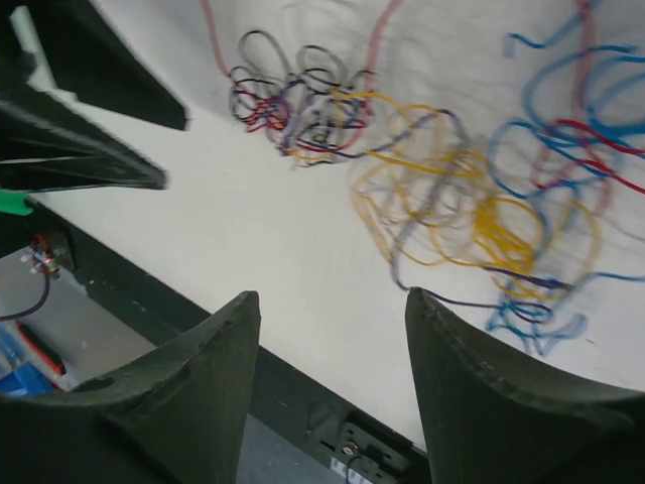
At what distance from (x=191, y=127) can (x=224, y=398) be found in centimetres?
27.7

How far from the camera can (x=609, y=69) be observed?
0.179 metres

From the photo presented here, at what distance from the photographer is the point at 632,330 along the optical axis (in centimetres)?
22.5

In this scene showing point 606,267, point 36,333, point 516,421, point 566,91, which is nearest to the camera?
point 516,421

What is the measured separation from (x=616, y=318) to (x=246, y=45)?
26.7 cm

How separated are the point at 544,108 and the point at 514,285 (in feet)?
0.335

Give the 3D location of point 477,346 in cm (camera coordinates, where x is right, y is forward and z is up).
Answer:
(3.3, 9.1, -2.2)

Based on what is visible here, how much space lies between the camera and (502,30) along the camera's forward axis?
194 mm

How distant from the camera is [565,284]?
23.3 cm

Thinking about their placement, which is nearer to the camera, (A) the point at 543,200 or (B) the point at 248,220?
(A) the point at 543,200

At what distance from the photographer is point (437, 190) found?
24.8cm

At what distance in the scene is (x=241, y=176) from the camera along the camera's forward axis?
0.331 meters

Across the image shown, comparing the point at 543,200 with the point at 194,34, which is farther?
the point at 194,34

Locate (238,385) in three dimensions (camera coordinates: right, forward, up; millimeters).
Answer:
(-22, 113, -37)

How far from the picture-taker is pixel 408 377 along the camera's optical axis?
1.103 ft

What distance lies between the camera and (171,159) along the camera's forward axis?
367 millimetres

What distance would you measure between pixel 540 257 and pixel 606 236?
0.034 meters
